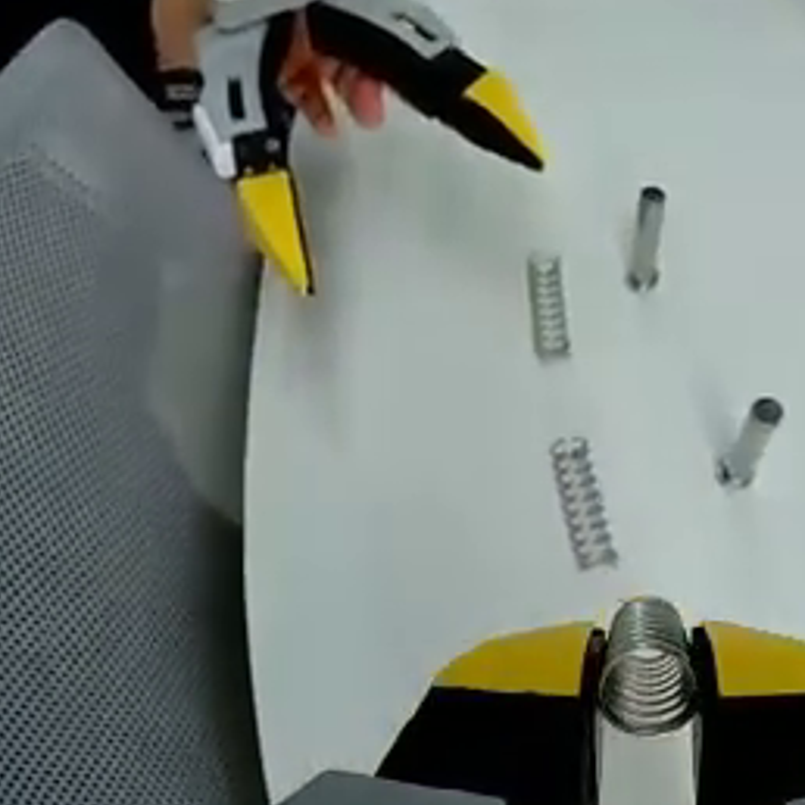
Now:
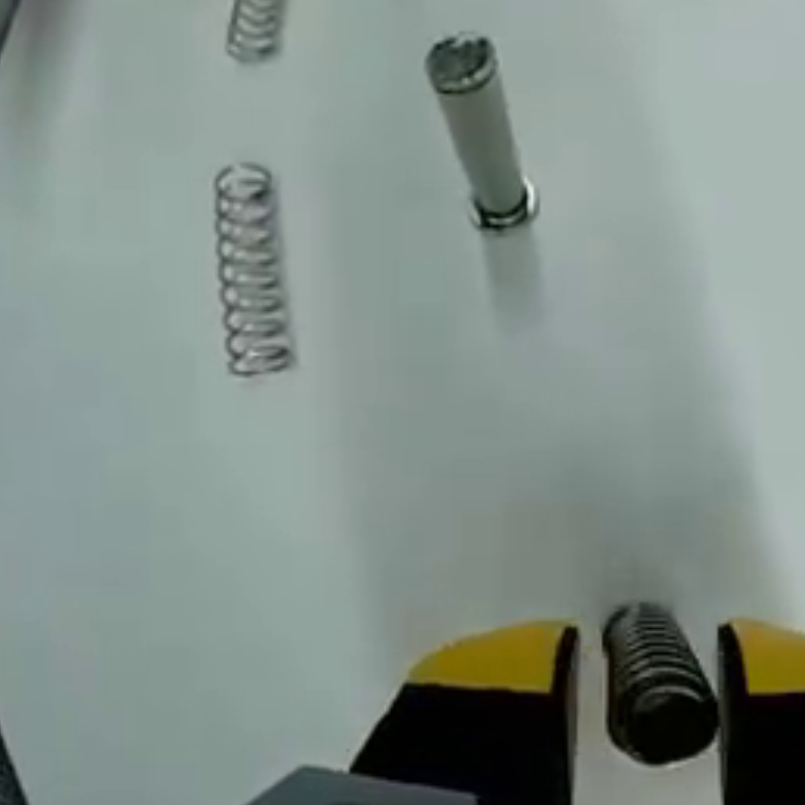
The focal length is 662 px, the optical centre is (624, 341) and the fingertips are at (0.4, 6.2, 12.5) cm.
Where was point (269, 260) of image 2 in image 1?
[593, 500]
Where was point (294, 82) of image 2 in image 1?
[585, 380]
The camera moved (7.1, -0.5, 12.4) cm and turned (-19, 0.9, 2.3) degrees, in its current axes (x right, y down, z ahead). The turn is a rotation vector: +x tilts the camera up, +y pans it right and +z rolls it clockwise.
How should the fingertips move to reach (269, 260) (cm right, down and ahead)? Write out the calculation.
Match in image 1: (593, 500)
Lens distortion: too large to triangulate
Depth by eye ≈ 14.8 cm
Right of the camera ≈ -8.9 cm
Down from the camera ≈ -2.0 cm
From the fingertips = (right, down, depth) - fingertips = (-8.9, -2.0, 14.8) - (0.4, 6.2, 12.5) = (-9.3, -8.2, 2.3) cm
If I closed now, would that point be between the fingertips? no
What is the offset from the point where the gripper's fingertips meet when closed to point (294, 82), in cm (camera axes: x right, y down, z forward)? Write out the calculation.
Match in image 1: (585, 380)
Lens distortion: too large to triangulate
Depth by eye ≈ 16.1 cm
Right of the camera ≈ -9.4 cm
Down from the camera ≈ -7.3 cm
From the fingertips = (right, down, depth) - fingertips = (-9.4, -7.3, 16.1) - (0.4, 6.2, 12.5) = (-9.8, -13.5, 3.6) cm
If I closed now, would that point be between the fingertips? no
